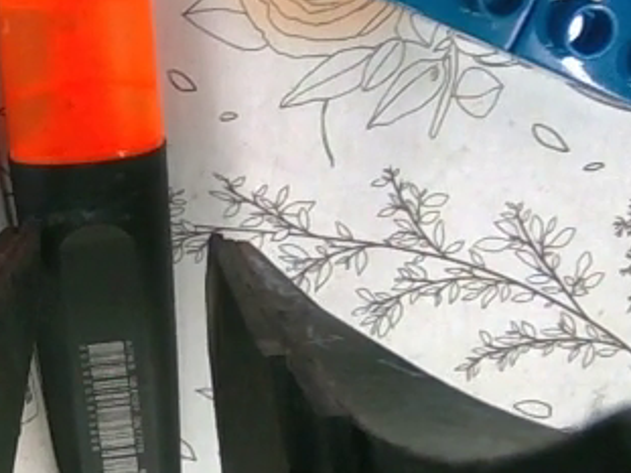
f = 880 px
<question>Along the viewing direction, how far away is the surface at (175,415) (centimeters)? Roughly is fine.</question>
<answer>17</answer>
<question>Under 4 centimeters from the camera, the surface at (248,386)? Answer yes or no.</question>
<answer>No</answer>
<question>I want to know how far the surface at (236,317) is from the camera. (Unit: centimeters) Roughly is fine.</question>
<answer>11</answer>
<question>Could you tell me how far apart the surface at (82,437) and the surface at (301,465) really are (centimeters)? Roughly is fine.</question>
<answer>10</answer>
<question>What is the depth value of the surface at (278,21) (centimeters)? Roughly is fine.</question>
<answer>16</answer>
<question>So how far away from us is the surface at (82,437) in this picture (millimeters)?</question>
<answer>164</answer>
